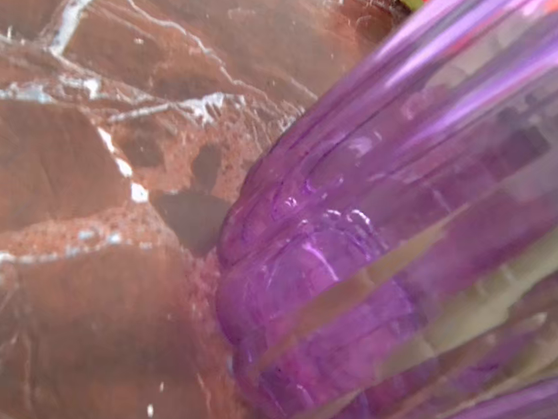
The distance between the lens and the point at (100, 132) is fifteen centimetres.
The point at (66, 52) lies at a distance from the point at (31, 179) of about five centimetres.
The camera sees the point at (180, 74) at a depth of seventeen centimetres.
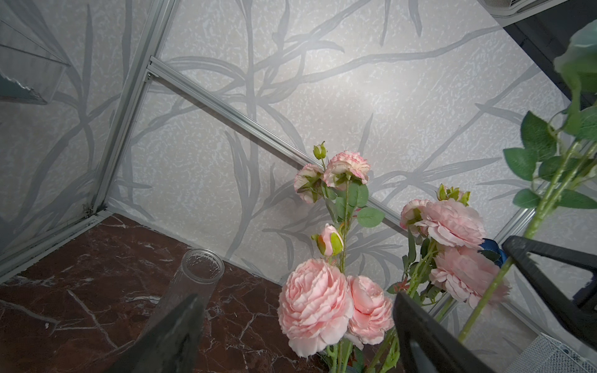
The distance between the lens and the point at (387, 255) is seventy-six centimetres.
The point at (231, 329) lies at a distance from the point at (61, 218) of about forty-nine centimetres.
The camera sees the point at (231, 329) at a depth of forty-nine centimetres.
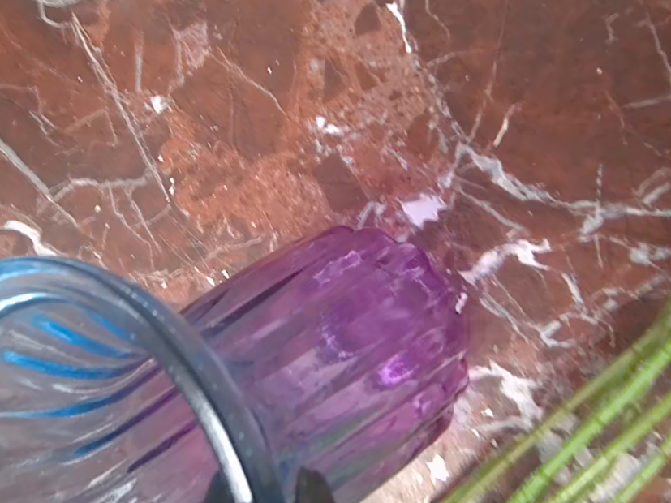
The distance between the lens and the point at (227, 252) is thirty-three centimetres.
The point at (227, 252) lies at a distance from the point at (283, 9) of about fourteen centimetres.
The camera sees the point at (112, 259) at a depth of thirty-five centimetres.
